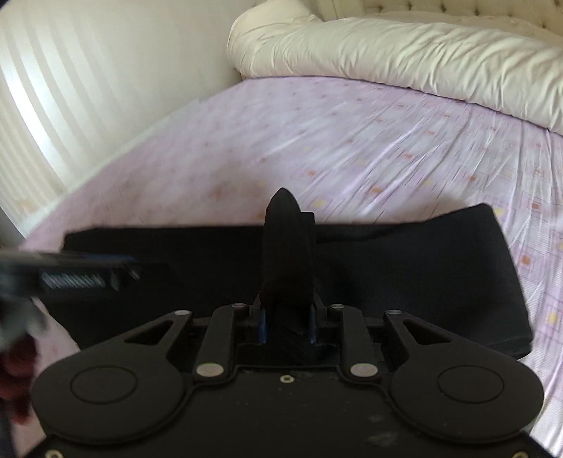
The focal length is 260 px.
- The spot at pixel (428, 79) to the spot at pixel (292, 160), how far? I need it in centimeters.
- 31.5 cm
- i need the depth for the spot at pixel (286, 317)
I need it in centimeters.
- 11.4 cm
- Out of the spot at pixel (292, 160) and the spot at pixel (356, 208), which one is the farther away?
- The spot at pixel (292, 160)
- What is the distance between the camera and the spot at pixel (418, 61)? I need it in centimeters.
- 37.2 cm
